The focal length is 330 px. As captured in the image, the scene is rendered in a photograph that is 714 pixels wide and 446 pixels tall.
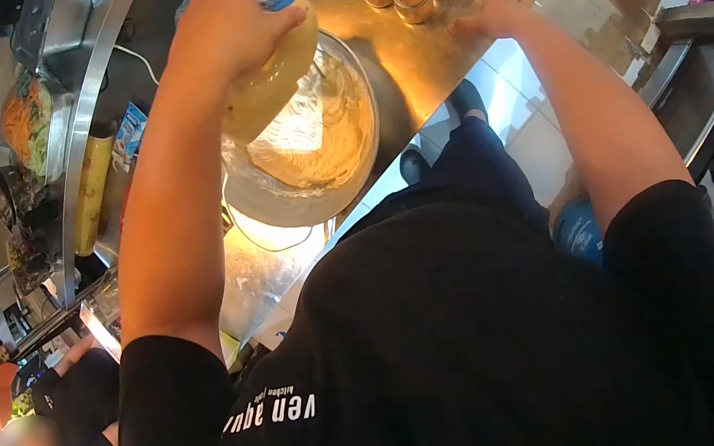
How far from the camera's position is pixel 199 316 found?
0.940ft

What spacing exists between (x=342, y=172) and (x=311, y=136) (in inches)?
3.12

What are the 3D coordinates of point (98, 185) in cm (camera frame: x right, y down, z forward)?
(-72.0, -11.4, 70.0)

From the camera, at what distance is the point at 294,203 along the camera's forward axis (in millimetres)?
567

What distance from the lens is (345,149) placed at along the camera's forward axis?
1.741 ft

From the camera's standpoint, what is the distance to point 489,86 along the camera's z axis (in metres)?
1.131

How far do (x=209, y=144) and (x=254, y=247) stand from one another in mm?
471

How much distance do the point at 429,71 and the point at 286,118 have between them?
0.256 metres

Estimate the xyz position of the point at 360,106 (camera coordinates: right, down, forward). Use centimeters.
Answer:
(0.6, -18.9, 51.0)

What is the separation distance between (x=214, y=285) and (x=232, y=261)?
456mm

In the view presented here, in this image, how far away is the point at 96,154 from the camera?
0.648 meters

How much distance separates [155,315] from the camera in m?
0.249

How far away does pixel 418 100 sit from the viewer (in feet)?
1.724

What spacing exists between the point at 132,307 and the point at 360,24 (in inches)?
20.94

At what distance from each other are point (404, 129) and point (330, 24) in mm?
234

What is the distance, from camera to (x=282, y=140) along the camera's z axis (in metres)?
0.559

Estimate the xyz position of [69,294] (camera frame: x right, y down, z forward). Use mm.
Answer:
(-830, 195, 652)

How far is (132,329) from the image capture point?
24.5 cm
